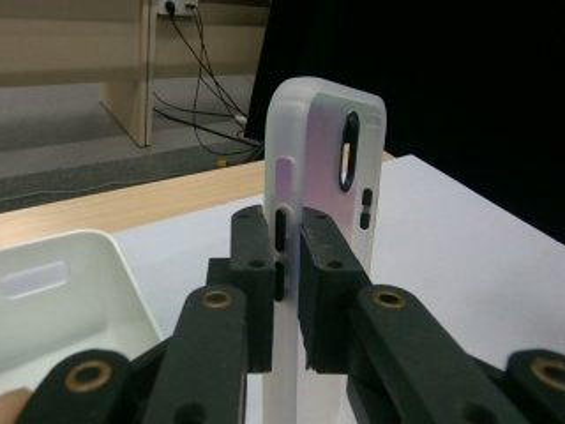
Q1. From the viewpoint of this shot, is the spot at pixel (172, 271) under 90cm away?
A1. yes

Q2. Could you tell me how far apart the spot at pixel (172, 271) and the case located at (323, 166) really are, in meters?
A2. approximately 0.259m

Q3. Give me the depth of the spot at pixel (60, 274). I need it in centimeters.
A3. approximately 31.7cm

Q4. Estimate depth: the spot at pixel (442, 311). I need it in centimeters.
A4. approximately 40.3cm

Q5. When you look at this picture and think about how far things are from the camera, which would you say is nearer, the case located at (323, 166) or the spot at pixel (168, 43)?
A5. the case located at (323, 166)

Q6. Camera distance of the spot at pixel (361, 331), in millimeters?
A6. approximately 71mm

